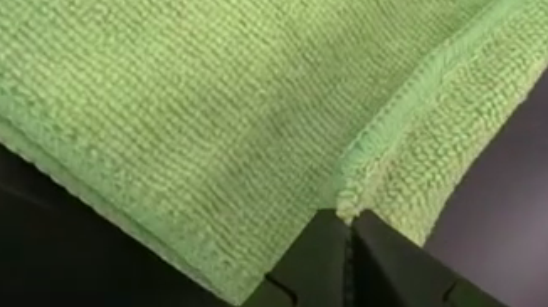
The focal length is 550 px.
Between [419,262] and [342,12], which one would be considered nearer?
[419,262]

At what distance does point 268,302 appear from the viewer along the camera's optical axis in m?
0.07

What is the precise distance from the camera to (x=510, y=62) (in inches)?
5.15

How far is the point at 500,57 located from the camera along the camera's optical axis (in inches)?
5.15

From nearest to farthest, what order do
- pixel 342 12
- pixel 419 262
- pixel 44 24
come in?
pixel 419 262 → pixel 44 24 → pixel 342 12

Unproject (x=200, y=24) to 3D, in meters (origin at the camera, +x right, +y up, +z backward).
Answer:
(-0.016, 0.028, -0.118)

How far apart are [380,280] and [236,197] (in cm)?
4.8

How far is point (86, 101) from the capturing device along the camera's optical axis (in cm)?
10.7

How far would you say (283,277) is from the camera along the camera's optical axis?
0.07 metres

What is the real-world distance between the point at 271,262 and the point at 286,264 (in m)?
0.04

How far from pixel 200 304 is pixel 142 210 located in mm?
26

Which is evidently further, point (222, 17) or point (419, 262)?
point (222, 17)

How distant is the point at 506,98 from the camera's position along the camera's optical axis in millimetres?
129

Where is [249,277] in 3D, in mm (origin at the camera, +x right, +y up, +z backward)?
(-5, -26, -117)

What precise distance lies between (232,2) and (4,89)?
0.05 metres

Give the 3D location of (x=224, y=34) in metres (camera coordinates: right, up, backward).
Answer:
(-0.011, 0.026, -0.120)

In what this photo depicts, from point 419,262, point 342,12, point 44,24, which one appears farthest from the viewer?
point 342,12

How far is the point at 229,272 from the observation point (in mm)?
115

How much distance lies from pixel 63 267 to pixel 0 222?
14 millimetres

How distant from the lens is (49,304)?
4.23 inches

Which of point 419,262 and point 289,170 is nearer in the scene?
point 419,262

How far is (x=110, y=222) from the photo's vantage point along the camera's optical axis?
0.11m

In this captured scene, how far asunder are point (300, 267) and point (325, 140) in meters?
0.06
